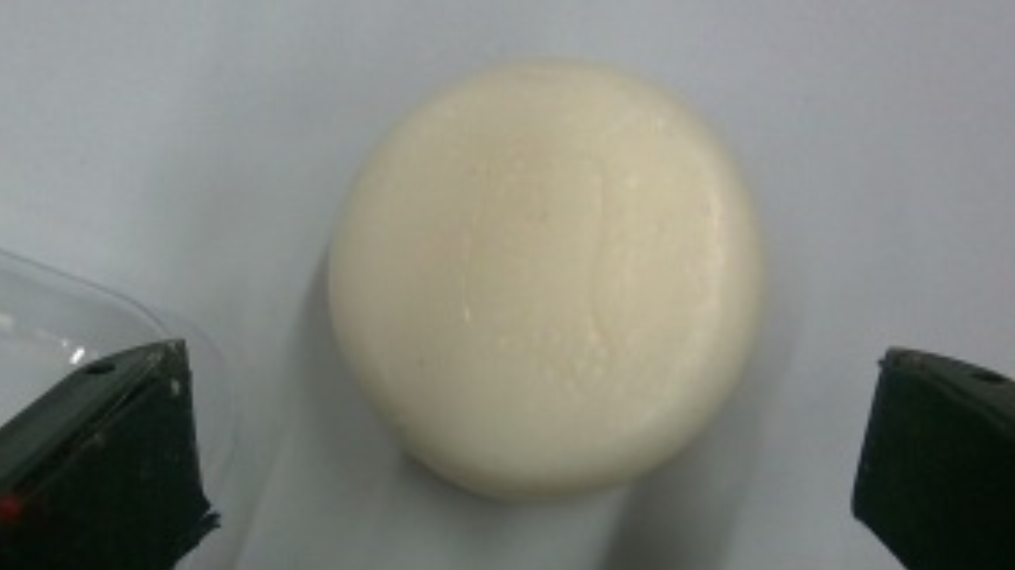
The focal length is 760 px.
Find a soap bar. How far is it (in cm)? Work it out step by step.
Pixel: (547, 257)
Edges: (330, 279), (761, 279)
Apparent size = 761 - 330 = 431 px
Real size ~ 6.1 cm
Distance from the camera = focal length * real size / apparent size = 760 * 6.1 / 431 = 10.8 cm
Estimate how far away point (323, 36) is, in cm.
15.2
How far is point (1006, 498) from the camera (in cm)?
7.1
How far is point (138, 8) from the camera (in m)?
0.157
